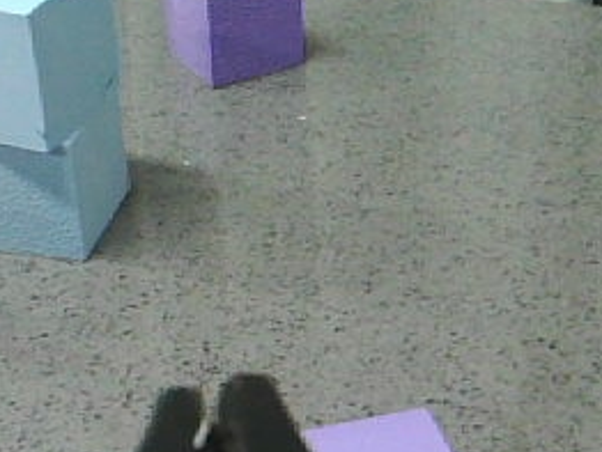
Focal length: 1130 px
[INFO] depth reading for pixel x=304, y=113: 23.6 inches
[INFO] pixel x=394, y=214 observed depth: 20.4 inches
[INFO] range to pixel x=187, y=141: 22.7 inches
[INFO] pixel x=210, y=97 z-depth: 24.2 inches
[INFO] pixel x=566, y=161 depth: 21.8 inches
